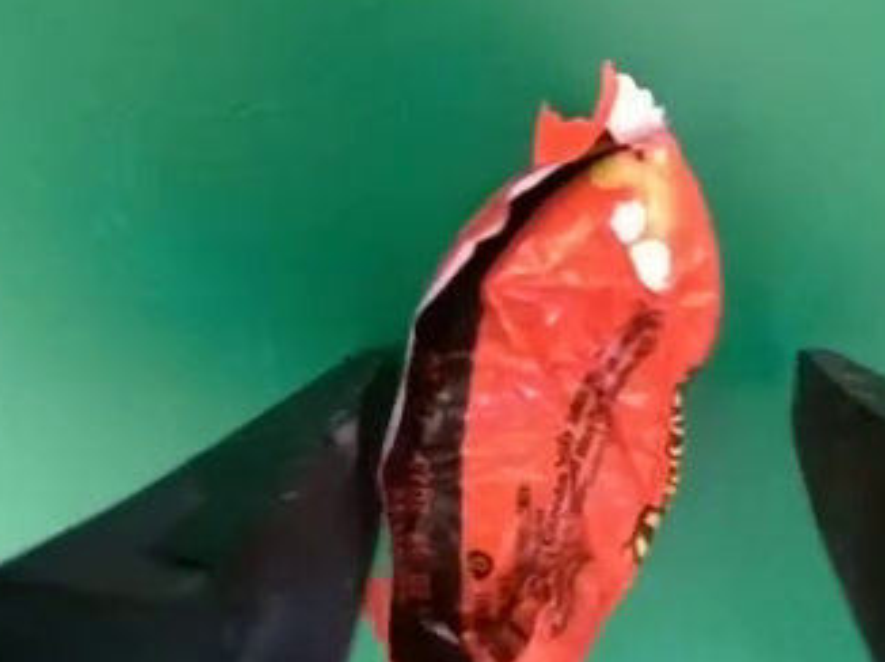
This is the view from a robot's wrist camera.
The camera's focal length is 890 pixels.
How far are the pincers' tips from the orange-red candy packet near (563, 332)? about 2.4 cm
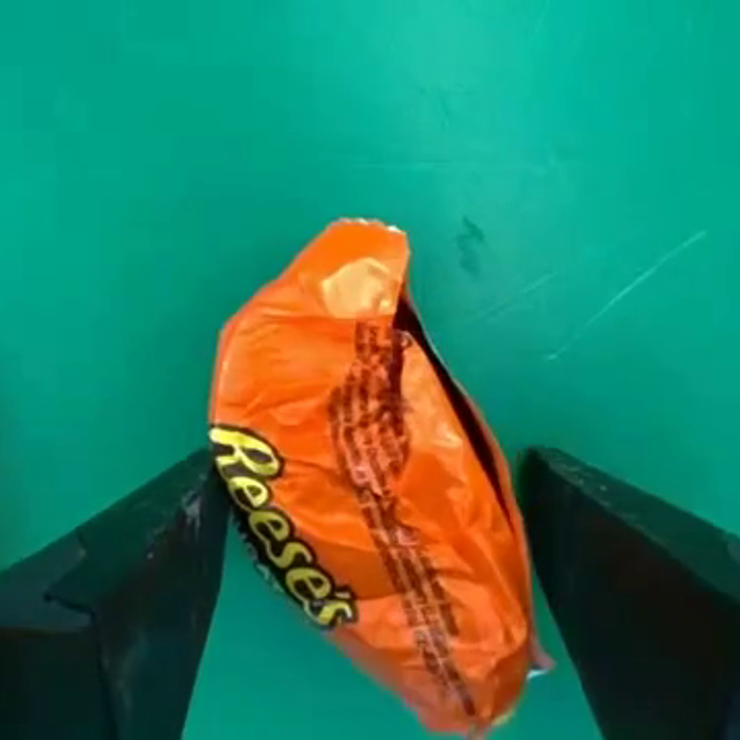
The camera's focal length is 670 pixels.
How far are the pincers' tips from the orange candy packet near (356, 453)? about 2.4 cm
